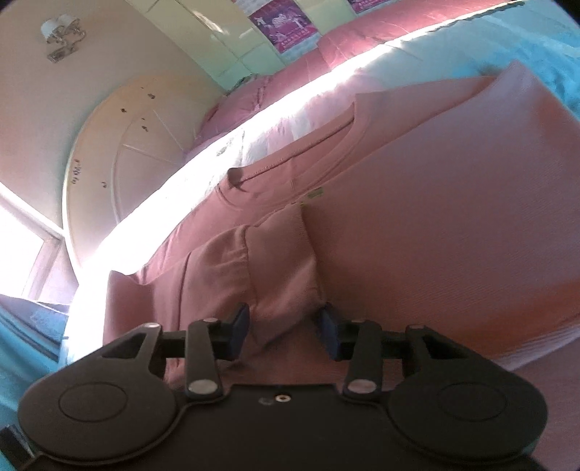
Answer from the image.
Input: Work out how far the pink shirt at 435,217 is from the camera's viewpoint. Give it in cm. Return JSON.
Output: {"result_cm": 14.1}
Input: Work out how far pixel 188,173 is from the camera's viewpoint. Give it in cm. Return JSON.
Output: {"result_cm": 45.5}
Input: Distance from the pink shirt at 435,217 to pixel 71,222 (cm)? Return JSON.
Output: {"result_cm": 106.7}
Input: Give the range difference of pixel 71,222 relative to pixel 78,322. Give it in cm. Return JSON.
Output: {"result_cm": 27.0}
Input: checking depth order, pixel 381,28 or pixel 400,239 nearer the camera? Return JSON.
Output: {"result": "pixel 400,239"}
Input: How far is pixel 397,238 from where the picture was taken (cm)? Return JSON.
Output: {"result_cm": 15.2}
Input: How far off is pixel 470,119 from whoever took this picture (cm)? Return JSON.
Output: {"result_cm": 15.0}
